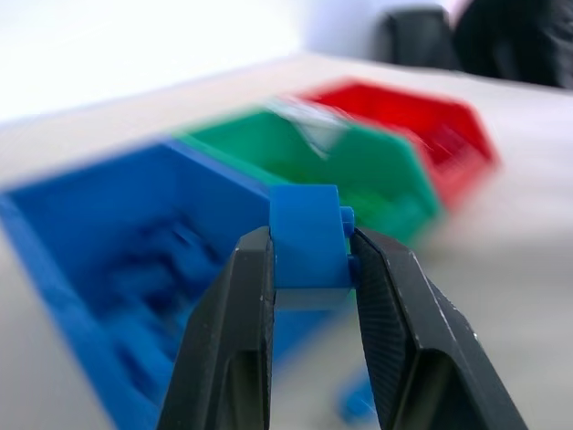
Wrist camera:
* **range to the point at (321, 113):** 312 millimeters
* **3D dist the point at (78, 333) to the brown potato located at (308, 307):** No brown potato in view
* **the blue block located at (308, 242) camera range:** 92 millimeters
